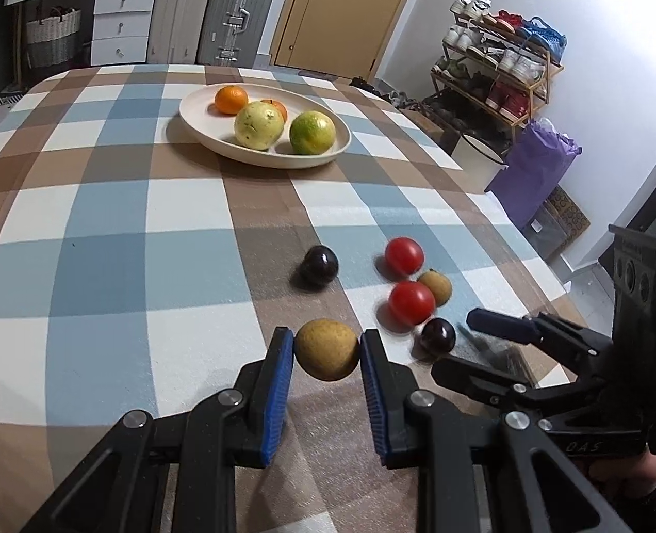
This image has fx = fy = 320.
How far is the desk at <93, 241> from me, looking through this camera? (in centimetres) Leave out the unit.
19.6
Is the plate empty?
No, it holds fruit.
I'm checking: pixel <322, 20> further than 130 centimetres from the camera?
Yep
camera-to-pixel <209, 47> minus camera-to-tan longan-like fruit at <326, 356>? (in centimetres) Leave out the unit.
143.5
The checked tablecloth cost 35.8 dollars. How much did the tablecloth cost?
35.8 dollars
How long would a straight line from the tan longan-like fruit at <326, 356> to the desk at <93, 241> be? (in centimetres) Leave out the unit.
20.4
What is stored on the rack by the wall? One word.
Shoes
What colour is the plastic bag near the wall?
The plastic bag is purple.
